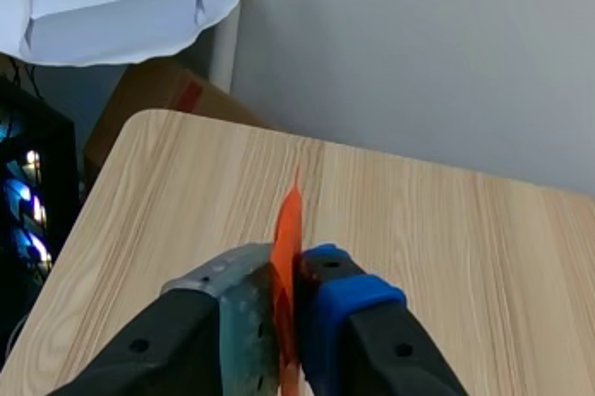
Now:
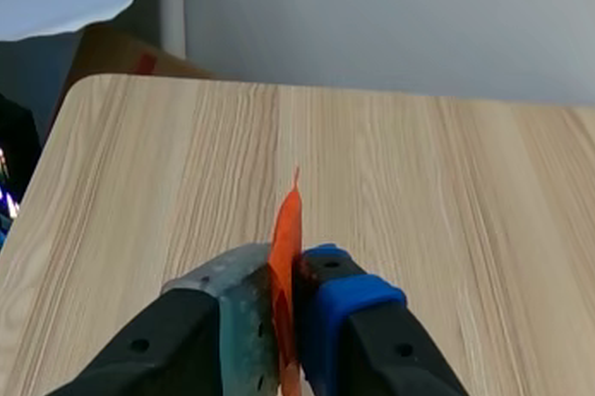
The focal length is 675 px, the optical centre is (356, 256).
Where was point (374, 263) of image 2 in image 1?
hidden
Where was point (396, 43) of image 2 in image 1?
[438, 111]
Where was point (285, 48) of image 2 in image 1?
[328, 98]
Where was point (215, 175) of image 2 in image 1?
[257, 224]
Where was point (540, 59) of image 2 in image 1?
[575, 148]
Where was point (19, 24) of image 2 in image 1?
[87, 51]
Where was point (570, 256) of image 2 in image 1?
[585, 347]
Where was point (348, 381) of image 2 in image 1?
on the gripper
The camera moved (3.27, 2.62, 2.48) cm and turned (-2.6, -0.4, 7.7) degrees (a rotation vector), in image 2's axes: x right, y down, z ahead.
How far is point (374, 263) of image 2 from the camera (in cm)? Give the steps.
Match in image 1: hidden, so can't triangulate
Depth ≈ 53.6 cm
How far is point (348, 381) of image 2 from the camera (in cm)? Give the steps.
Match in image 1: it moves with the camera, so can't triangulate
Depth ≈ 10.0 cm
